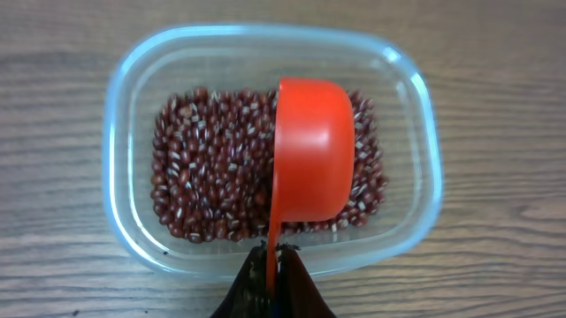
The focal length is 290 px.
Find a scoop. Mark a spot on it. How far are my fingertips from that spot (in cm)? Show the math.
Where the fingertips would meet: at (280, 263), depth ~ 9.5 cm
Scoop: at (313, 164), depth ~ 9.5 cm
Forward = object depth - fingertip depth = 9.5 - 9.5 = 0.0 cm
Right of the fingertips ~ 1.1 cm
Down from the fingertips ~ -3.2 cm
Distance = sqrt(forward**2 + right**2 + down**2) = sqrt(0.0**2 + 1.1**2 + (-3.2)**2) = 3.4 cm
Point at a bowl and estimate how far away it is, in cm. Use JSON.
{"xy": [218, 48], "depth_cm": 14.0}
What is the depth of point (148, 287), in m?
0.175
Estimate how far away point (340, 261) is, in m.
0.131
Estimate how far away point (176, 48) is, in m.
0.132
